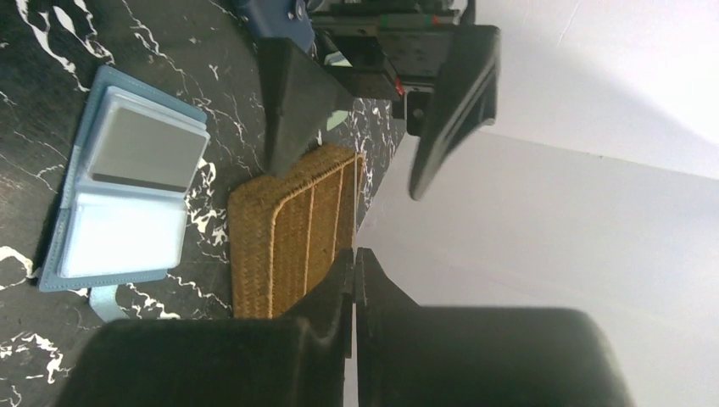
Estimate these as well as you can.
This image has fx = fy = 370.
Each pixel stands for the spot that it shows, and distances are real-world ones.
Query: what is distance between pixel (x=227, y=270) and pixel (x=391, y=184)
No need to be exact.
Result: 0.59 m.
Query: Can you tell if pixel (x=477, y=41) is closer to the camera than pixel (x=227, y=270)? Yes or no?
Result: Yes.
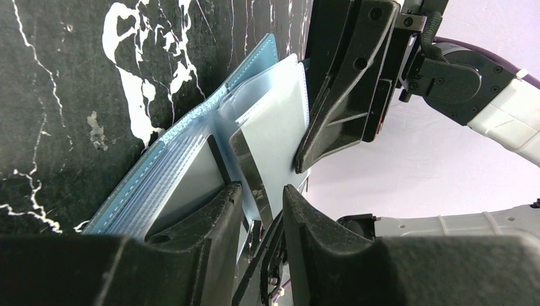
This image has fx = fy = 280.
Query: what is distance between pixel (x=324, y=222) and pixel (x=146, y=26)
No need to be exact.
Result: 0.10 m.
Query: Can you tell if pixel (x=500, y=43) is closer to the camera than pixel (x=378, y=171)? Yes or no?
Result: Yes.
